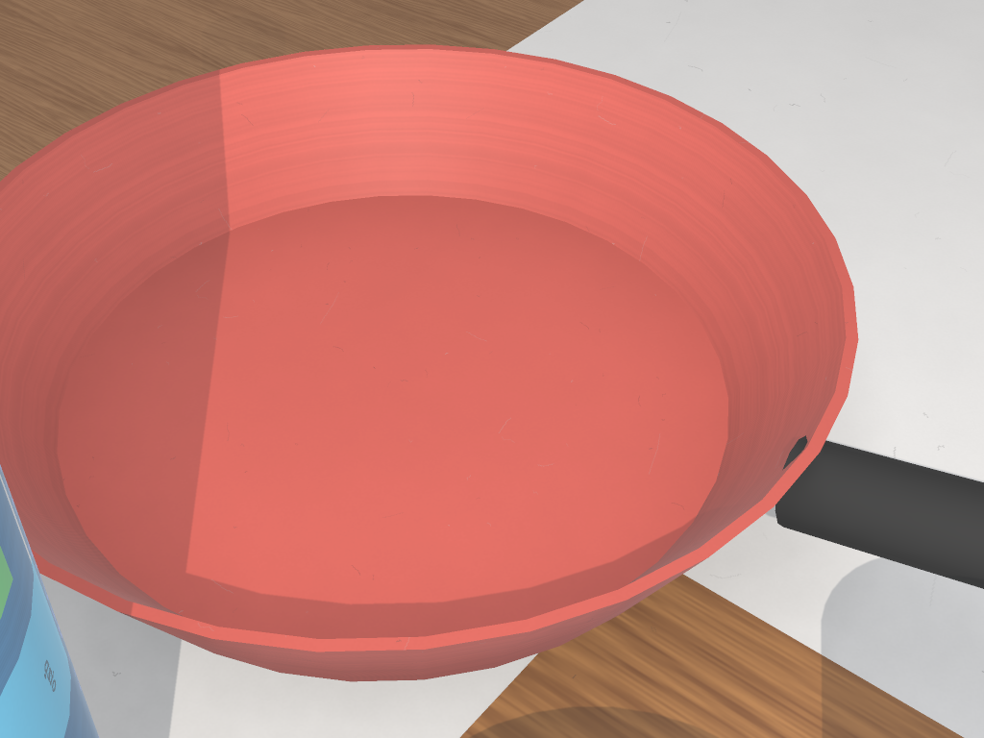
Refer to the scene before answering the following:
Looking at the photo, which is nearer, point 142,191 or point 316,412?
point 316,412

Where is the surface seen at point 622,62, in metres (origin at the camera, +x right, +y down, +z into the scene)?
(0.051, -0.120, 0.514)

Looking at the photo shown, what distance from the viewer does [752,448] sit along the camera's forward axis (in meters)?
0.33

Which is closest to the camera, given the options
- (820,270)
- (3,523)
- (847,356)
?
(3,523)

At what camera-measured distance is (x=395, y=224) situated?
16.82 inches

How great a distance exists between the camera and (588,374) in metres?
0.37

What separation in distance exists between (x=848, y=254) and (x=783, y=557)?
13.2 centimetres

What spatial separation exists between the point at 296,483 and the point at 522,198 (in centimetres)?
13.9

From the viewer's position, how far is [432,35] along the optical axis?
190.3 cm

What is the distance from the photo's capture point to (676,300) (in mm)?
399

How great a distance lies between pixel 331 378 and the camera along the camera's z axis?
373mm

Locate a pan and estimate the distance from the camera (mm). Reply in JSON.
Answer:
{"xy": [426, 360], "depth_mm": 378}

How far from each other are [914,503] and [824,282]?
84 millimetres

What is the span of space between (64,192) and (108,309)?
36 millimetres

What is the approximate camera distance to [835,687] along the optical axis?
0.30 meters

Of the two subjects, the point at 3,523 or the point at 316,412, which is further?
the point at 316,412

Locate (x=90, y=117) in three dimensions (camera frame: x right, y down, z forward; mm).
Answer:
(-529, -332, 1736)

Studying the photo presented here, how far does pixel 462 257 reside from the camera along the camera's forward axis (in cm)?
41.4
